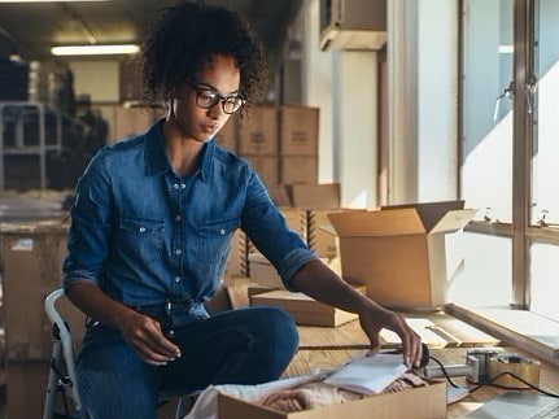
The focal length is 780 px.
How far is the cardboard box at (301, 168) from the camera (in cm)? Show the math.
Edges: (279, 169), (318, 169)
Actual span ≈ 22.8 cm
Apparent span = 318 − 279 = 39 px
Depth = focal length × actual span ÷ apparent span = 780 × 22.8 ÷ 39 = 456.0 cm
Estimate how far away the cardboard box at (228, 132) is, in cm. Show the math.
Edges: (233, 116), (232, 152)
Actual span ≈ 20.4 cm
Apparent span = √((233 − 232)² + (152 − 116)²) = 36 px
Depth = focal length × actual span ÷ apparent span = 780 × 20.4 ÷ 36 = 442.0 cm
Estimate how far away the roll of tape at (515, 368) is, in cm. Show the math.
Edges: (489, 369), (541, 369)
Actual span ≈ 10.5 cm
Apparent span = 541 − 489 = 52 px
Depth = focal length × actual span ÷ apparent span = 780 × 10.5 ÷ 52 = 157.5 cm
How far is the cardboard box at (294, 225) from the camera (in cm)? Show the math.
Edges: (288, 207), (305, 241)
Actual span ≈ 17.1 cm
Apparent span = √((305 − 288)² + (241 − 207)²) = 38 px
Depth = focal length × actual span ÷ apparent span = 780 × 17.1 ÷ 38 = 351.0 cm
